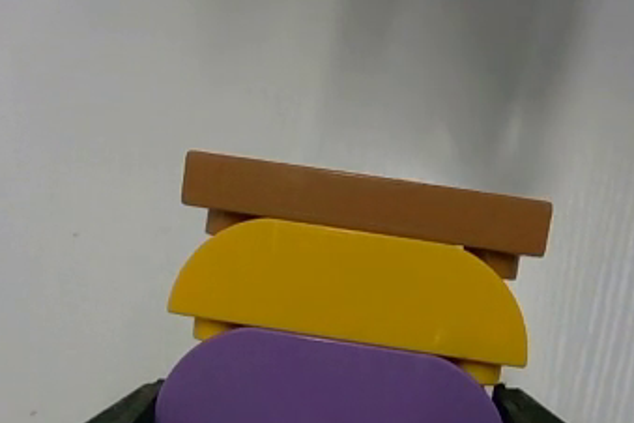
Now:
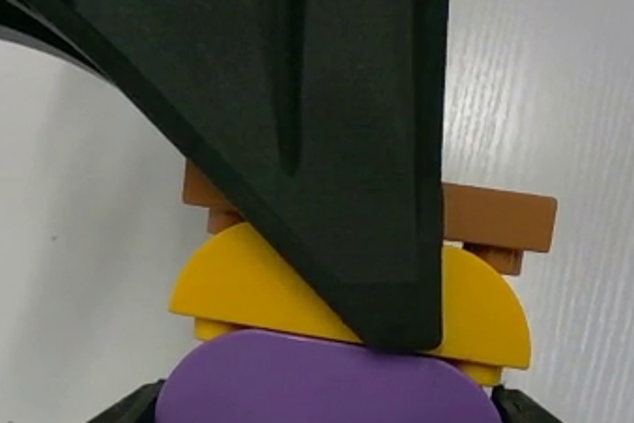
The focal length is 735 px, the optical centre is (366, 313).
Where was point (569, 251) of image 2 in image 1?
[573, 239]
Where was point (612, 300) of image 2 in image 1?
[615, 285]
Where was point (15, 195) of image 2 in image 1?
[35, 195]
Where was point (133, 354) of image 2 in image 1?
[149, 346]
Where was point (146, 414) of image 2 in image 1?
on the gripper
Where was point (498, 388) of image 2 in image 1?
on the gripper
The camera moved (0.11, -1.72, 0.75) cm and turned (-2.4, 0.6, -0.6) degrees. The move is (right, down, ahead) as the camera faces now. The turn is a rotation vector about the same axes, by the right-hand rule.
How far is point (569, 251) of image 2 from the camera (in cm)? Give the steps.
In image 1: (573, 239)
Lens distortion: small
Corrected for the turn = (573, 239) rotated by (2.4, -0.6, 0.6) degrees = (567, 210)
Parallax in y = 210 − 251 = -41 px
Pixels from centre = 210 − 313 = -103 px
Depth = (focal length × move down − pixels from centre × move ahead) / parallax = (735 × (-1.72) − (-103) × 0.75) / (-41) = (-1264.2 − (-77.25)) / (-41) = -1186.95 / (-41) = 29.0 cm
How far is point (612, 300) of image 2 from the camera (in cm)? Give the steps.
In image 1: (615, 285)
Lens distortion: small
Corrected for the turn = (615, 285) rotated by (2.4, -0.6, 0.6) degrees = (607, 257)
Parallax in y = 257 − 300 = -43 px
Pixels from centre = 257 − 313 = -56 px
Depth = (focal length × move down − pixels from centre × move ahead) / parallax = (735 × (-1.72) − (-56) × 0.75) / (-43) = (-1264.2 − (-42)) / (-43) = -1222.2 / (-43) = 28.4 cm
